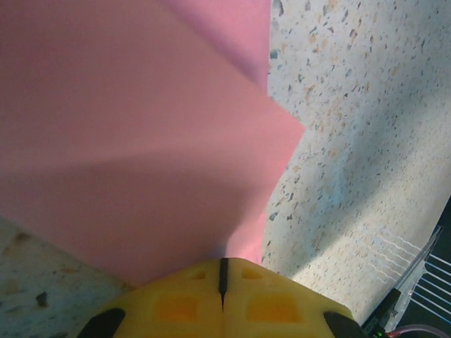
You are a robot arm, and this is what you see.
The move that takes the tool tip to the pink paper at <121, 127>, in its own frame, is 1.8 centimetres to the left, 5.3 centimetres up and 1.6 centimetres back.
